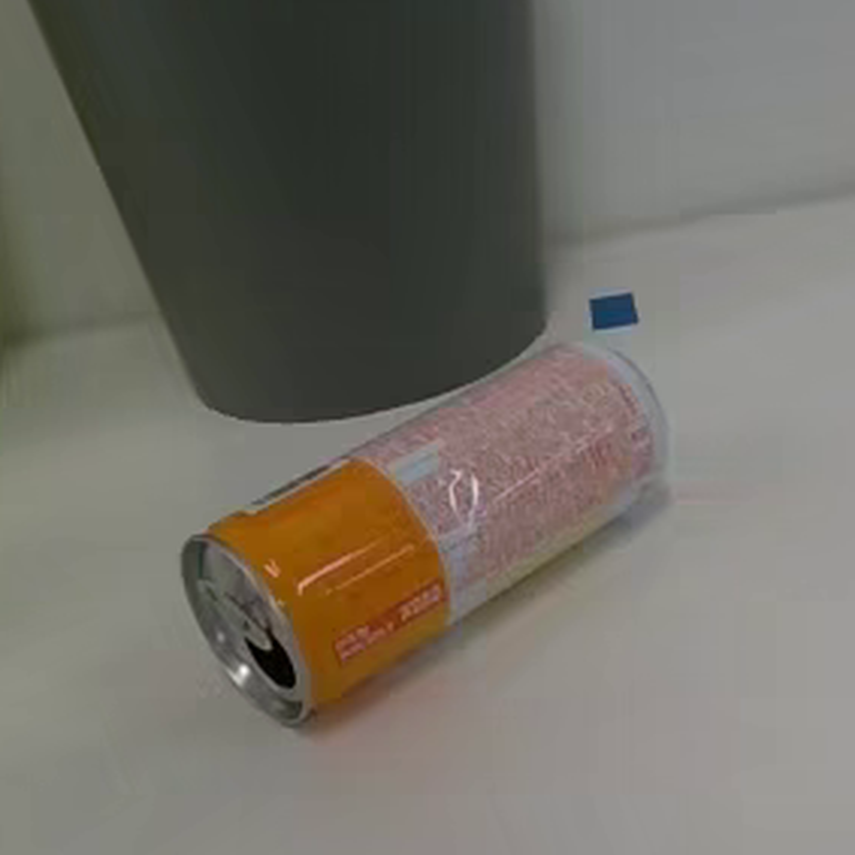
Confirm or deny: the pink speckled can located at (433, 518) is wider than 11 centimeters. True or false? false
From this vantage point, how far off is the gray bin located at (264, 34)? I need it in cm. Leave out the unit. 37.4
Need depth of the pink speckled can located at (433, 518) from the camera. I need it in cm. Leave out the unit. 28.9
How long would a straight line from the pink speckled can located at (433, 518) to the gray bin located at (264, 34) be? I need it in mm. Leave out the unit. 189
